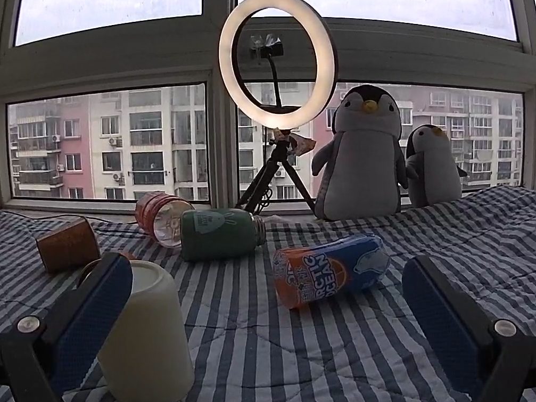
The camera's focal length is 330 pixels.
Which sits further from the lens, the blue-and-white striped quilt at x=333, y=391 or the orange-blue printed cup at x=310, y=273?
the orange-blue printed cup
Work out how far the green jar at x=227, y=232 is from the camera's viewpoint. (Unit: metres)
approx. 0.467 metres
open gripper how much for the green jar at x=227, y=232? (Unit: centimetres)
approx. 7.4 centimetres
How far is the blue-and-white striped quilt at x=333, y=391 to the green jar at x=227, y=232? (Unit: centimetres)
approx. 29.6 centimetres
